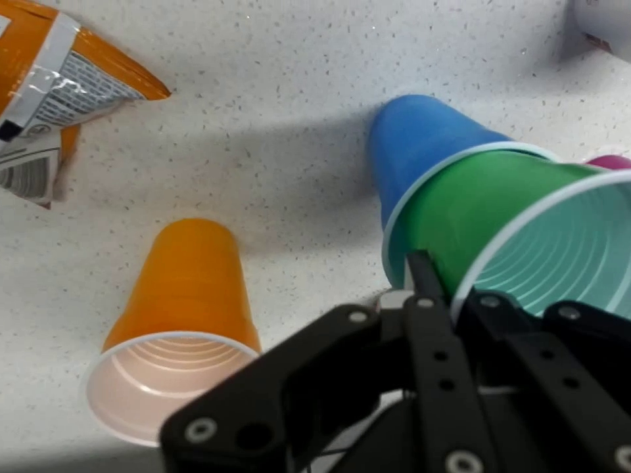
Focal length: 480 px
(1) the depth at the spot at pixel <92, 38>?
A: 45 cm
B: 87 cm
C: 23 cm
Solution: C
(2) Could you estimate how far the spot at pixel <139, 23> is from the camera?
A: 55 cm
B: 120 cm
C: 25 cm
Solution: C
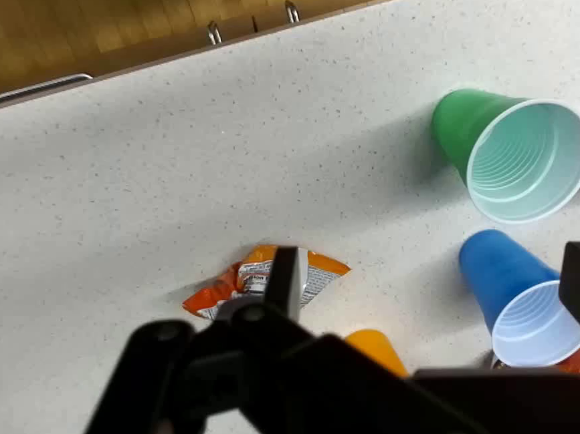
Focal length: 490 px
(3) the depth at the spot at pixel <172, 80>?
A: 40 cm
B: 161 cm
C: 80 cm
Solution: A
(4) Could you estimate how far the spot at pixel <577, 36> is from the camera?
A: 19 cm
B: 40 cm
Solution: B
